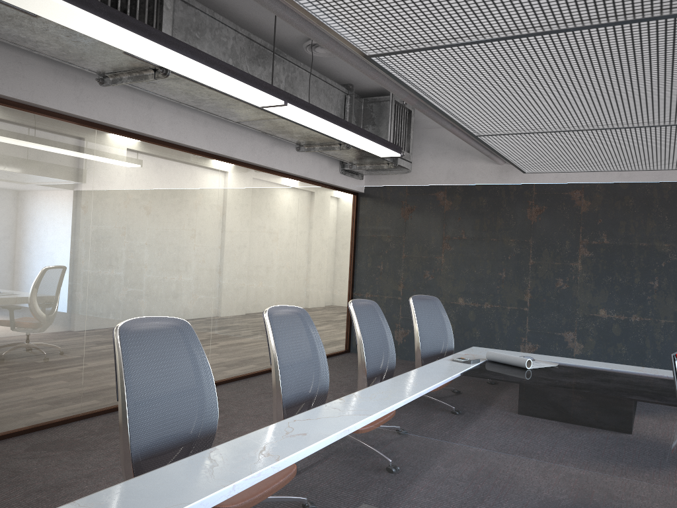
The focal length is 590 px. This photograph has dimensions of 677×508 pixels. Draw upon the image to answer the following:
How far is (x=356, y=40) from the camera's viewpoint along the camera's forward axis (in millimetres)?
2337

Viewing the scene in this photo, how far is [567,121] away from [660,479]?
2129 mm

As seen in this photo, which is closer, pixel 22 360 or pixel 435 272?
pixel 22 360

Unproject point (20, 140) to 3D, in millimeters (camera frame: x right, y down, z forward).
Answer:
(-2321, -827, 4275)

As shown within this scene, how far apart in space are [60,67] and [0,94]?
1.75 ft

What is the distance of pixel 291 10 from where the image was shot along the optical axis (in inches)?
131

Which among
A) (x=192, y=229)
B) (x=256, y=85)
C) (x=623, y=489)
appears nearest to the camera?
(x=623, y=489)

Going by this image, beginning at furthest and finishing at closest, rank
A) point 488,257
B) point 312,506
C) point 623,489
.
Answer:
point 488,257, point 623,489, point 312,506

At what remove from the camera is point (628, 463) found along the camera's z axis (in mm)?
2156

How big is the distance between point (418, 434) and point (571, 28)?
1.63 m

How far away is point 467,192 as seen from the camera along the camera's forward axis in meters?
8.13

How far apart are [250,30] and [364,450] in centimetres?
399

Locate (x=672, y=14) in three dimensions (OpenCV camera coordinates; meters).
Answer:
(1.09, -0.78, 1.91)

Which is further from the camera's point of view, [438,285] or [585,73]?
[438,285]

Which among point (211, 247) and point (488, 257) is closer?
point (211, 247)

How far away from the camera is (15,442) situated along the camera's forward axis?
13.8 feet

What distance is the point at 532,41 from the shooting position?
2250mm

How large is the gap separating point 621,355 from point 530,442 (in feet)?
18.1

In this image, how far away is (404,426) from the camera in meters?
2.49

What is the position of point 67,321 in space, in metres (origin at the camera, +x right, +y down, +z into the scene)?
(-2.16, 0.54, 4.68)

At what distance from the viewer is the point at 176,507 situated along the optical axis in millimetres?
1585

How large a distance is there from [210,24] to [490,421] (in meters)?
3.48

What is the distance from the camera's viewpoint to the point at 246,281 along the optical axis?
668 cm
